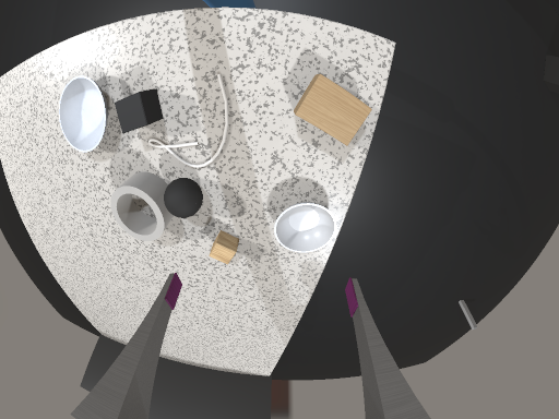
<question>Can you see whether the cube at pixel x=139, y=110 or the bowl at pixel x=305, y=227 is farther from the camera?</question>
<answer>bowl</answer>
<question>The block at pixel x=332, y=109 vs the ball at pixel x=182, y=198: is the first one farther from the camera? (Y/N)</question>
<answer>N.</answer>
<question>The point at x=391, y=418 and the point at x=141, y=309: which is further from the camera?</question>
<answer>point at x=141, y=309</answer>
<question>Is the point at x=325, y=300 more in the foreground than the point at x=497, y=150? (Y/N)</question>
<answer>N.</answer>
<question>How far from the camera would you say the point at x=414, y=295 is in mm? Number only.</question>
<answer>1758</answer>
<question>What margin of depth does the point at x=366, y=250 have over the point at x=228, y=206 in mm? Number only.</question>
<answer>1071</answer>
<question>Length of the straight line joining the ball at pixel x=182, y=198 and the cube at pixel x=139, y=110 in mm? Number only.</question>
<answer>125</answer>
